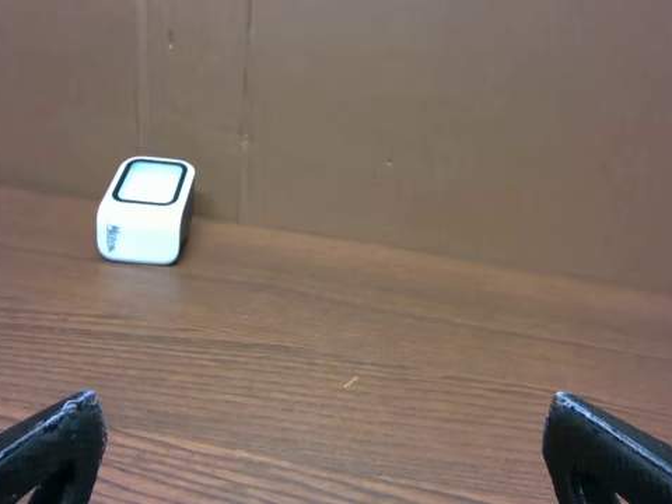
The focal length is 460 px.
Q1. What's the distance between the spot at pixel column 335, row 354 and the spot at pixel column 340, row 142? Answer in mm. Leave out the unit.
A1. 297

Q2. Which is closer to the camera if you compare the spot at pixel column 335, row 354 and the spot at pixel column 340, row 142?
A2. spot at pixel column 335, row 354

Q3. Less than 250 mm between the lens and the spot at pixel column 132, row 374? Reply YES or NO.
A3. NO.

Q4. From the camera's point of view, is the spot at pixel column 461, row 91 or the spot at pixel column 123, row 426 farther away?
A4. spot at pixel column 461, row 91

Q5. Give me the depth of the spot at pixel column 209, row 114. Answer in mm. Leave out the unit.
A5. 590

Q6. I want to know how far the spot at pixel column 268, row 231 is from the camera. Answer in mm. Leave out the unit.
A6. 632

Q7. For the log: distance between the spot at pixel column 461, row 91 and the spot at pixel column 268, row 231? Answer in mm. Leave out the unit.
A7. 308

